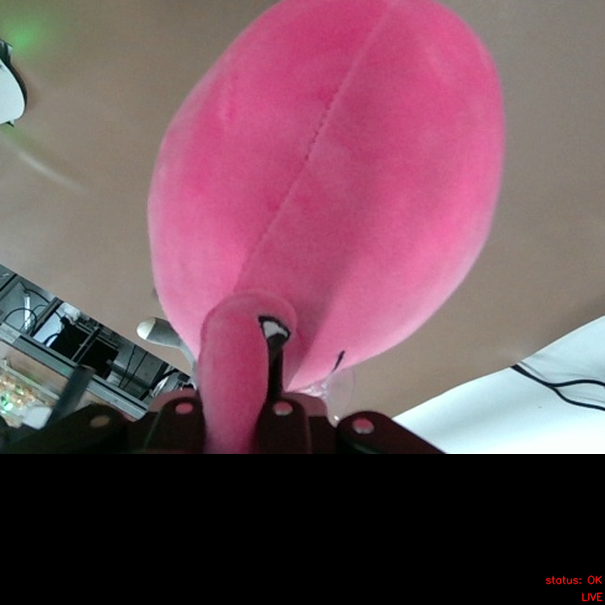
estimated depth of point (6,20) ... 701 mm.
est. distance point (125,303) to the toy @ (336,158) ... 1165 mm.
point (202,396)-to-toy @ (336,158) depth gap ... 39 mm.
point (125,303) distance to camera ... 1205 mm.
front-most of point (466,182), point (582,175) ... Point (466,182).
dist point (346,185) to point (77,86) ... 730 mm.
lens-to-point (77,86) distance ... 744 mm.
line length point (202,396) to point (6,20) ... 808 mm.
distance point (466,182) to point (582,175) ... 469 mm.
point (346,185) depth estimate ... 156 mm.
